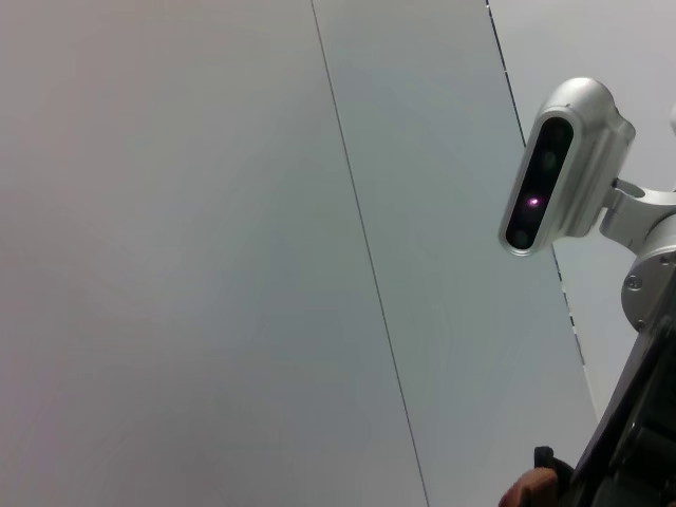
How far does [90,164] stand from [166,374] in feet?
0.560

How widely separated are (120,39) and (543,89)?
634mm

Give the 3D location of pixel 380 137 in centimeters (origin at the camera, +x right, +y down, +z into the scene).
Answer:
(5.7, -13.7, 74.3)

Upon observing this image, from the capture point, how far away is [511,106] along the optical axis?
3.198ft

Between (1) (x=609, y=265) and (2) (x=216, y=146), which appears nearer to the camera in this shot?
(2) (x=216, y=146)

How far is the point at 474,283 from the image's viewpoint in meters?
0.808

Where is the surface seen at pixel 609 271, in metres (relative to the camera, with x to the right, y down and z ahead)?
(0.395, 0.022, 0.919)

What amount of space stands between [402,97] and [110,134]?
15.52 inches

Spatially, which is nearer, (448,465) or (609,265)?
(448,465)

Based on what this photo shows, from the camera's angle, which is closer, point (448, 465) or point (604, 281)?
point (448, 465)

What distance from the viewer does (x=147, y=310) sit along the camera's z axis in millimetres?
497

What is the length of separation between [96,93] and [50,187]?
3.59 inches

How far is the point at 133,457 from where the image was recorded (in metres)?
0.464

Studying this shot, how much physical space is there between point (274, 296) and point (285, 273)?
27 millimetres

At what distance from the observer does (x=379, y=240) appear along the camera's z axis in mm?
704

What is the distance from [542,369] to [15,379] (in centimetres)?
66.5

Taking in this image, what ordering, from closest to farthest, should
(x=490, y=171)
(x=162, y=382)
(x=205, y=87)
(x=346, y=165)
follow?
1. (x=162, y=382)
2. (x=205, y=87)
3. (x=346, y=165)
4. (x=490, y=171)

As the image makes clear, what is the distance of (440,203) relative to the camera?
79.6 centimetres

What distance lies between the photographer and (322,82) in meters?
0.696

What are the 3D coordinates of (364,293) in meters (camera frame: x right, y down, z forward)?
(0.035, 0.038, 0.667)

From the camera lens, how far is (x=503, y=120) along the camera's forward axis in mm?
943

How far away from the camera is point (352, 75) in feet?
2.403

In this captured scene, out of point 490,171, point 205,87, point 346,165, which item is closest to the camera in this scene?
point 205,87
